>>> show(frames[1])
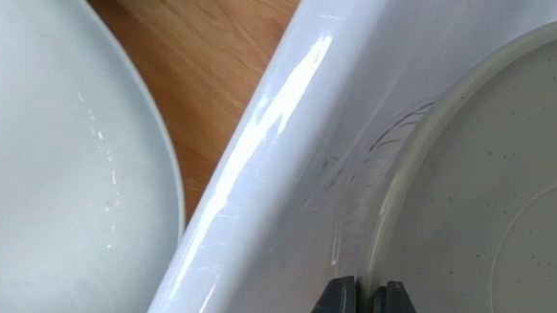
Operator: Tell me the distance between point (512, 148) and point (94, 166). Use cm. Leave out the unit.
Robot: 19.5
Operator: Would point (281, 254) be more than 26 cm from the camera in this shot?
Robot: no
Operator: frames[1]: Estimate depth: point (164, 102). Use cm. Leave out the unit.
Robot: 29.1
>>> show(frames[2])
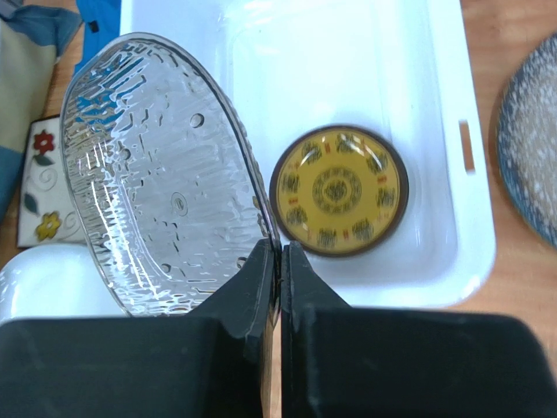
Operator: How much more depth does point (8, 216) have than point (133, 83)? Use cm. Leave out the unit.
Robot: 42.5
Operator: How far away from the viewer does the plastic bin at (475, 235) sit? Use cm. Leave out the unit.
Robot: 24.7
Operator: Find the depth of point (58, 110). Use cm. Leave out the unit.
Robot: 61.8
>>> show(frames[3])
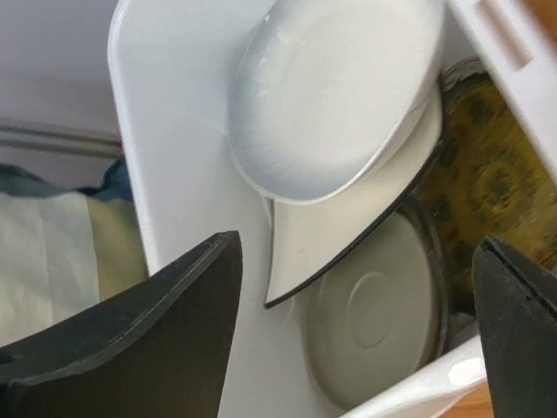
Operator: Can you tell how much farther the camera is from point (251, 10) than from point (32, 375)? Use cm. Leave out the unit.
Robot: 48.3
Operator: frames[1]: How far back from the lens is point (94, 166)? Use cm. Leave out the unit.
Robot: 28.8
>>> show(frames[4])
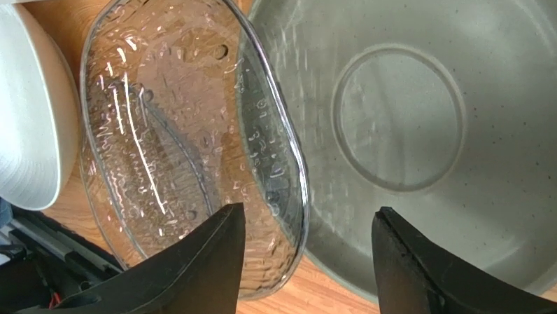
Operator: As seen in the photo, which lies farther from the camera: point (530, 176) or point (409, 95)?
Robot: point (409, 95)
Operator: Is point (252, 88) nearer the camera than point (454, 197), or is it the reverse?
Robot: point (454, 197)
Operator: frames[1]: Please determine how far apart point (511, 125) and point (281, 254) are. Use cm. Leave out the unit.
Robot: 6.7
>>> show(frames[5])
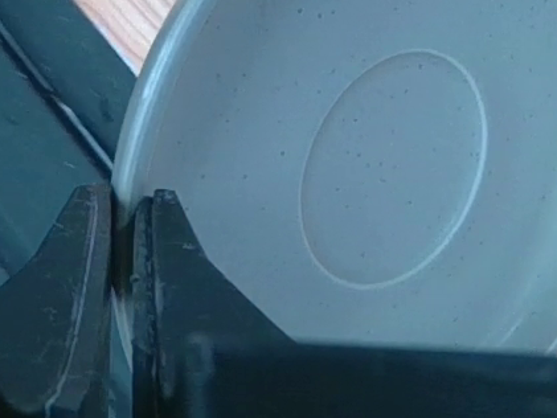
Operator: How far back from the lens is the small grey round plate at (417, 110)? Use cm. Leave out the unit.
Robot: 17.9
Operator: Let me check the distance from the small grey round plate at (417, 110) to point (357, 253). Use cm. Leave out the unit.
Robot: 3.2
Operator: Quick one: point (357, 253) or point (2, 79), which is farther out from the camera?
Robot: point (2, 79)
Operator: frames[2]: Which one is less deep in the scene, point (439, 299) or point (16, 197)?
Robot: point (439, 299)
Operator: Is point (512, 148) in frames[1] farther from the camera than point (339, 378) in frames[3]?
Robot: no
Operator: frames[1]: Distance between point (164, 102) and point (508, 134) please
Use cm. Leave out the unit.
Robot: 17.7
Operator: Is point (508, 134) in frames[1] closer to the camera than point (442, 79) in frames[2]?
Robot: yes
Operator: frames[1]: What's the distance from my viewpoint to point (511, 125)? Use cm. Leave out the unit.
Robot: 15.2
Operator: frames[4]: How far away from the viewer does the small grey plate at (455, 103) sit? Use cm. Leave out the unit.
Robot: 15.0
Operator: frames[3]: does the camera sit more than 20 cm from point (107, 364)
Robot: no
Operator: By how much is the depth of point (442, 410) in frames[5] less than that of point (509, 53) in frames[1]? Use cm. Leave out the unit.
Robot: 11.0
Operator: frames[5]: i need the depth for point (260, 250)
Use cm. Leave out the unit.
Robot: 16.9
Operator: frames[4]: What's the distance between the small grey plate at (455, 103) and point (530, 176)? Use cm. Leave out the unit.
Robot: 3.4
